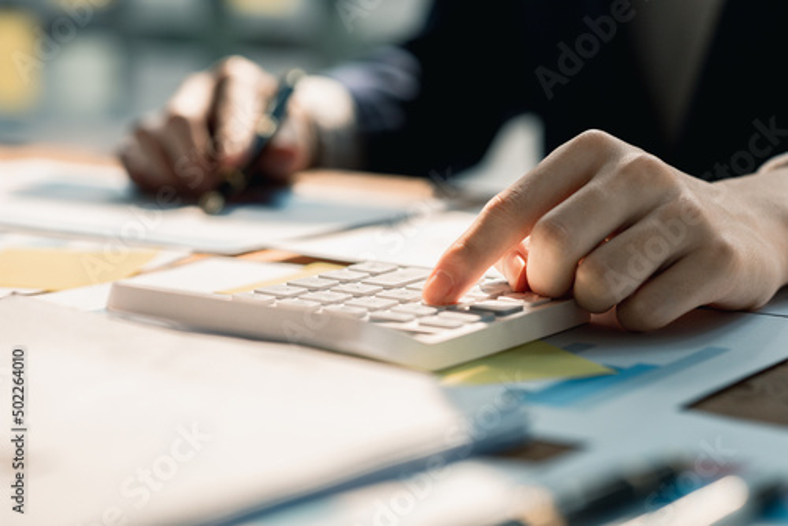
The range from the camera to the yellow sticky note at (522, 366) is 484 mm.
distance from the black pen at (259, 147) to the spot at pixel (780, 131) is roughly 282 mm
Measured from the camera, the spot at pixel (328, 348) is 495 mm away.
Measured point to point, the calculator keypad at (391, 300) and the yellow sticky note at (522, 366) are 55 mm apart.
